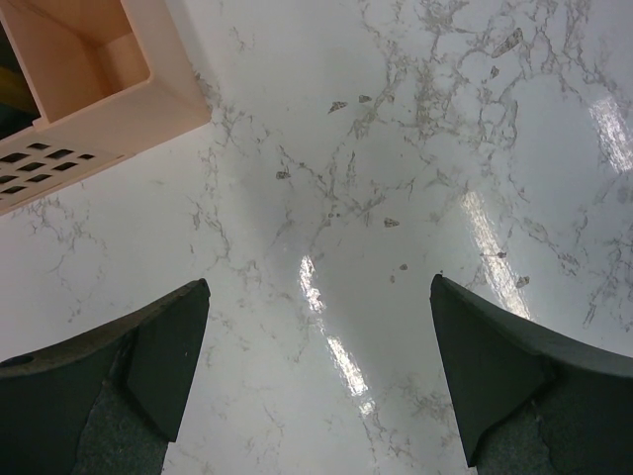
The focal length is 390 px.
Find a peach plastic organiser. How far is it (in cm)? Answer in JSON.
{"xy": [104, 63], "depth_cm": 28.0}
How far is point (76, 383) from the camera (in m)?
0.07
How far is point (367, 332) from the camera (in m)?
0.29
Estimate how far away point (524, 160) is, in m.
0.27
